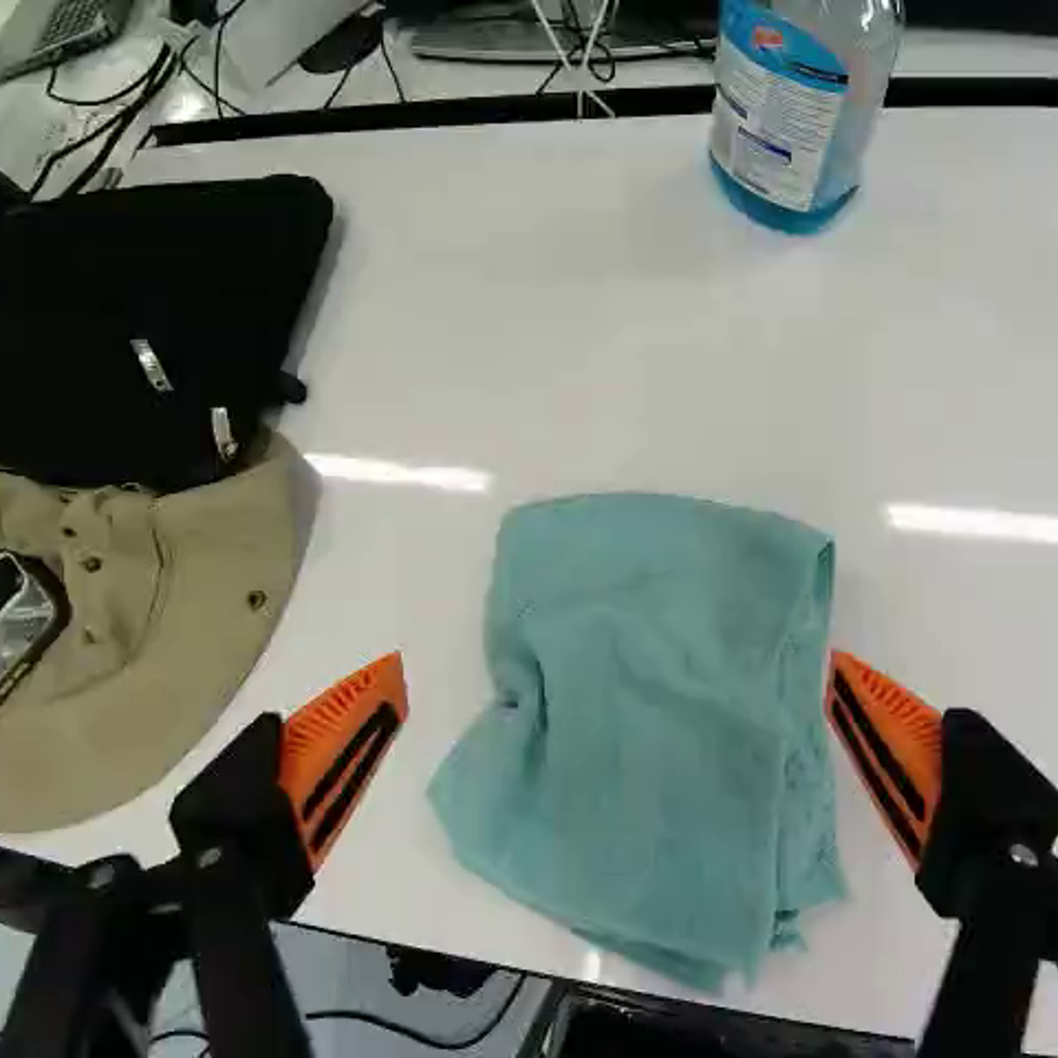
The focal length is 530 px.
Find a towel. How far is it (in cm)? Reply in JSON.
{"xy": [655, 730], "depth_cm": 23.7}
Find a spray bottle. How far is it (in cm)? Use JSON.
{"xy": [799, 113], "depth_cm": 30.7}
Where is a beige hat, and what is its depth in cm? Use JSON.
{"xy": [150, 629], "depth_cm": 32.0}
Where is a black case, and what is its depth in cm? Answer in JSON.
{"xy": [128, 331], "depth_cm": 34.0}
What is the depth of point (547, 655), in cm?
24.4
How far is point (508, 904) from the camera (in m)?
0.262
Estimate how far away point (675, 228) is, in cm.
38.8
